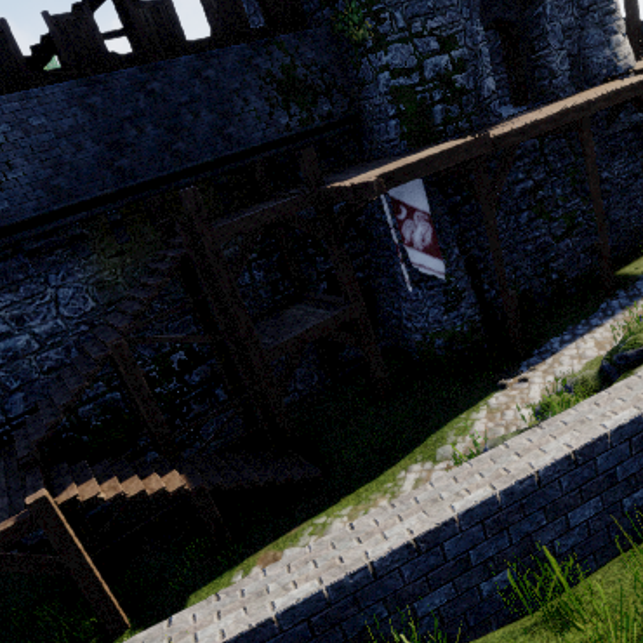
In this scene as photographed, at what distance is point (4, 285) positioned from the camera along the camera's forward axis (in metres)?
13.8

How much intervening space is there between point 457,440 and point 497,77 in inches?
650

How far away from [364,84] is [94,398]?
38.1ft

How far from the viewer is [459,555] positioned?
4.28 meters

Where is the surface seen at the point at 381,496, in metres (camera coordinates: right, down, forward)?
(1.34, 3.74, 11.75)

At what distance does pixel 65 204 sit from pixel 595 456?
43.1 feet

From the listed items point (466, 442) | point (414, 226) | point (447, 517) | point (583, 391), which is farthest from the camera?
point (414, 226)

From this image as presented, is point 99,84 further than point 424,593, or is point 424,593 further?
point 99,84

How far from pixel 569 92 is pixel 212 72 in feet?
37.5

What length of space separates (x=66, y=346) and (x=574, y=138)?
16.8 metres

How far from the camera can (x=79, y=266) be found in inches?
579

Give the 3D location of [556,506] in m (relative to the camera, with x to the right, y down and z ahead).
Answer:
(1.99, 1.55, 4.45)

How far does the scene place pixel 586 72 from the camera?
18195 millimetres

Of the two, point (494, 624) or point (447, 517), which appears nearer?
point (447, 517)

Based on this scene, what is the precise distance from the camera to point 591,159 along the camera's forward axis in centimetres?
1527

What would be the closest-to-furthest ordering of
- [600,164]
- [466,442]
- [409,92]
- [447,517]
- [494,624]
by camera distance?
1. [447,517]
2. [494,624]
3. [466,442]
4. [409,92]
5. [600,164]

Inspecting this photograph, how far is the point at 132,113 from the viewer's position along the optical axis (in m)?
14.4

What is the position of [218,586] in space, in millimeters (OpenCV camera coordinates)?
(-1916, 5102, 10874)

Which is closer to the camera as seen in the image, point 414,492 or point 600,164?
point 414,492

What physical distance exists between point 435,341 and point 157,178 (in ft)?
28.6

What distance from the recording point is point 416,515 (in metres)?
4.33

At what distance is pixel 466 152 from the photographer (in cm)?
1319

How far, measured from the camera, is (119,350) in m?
12.1
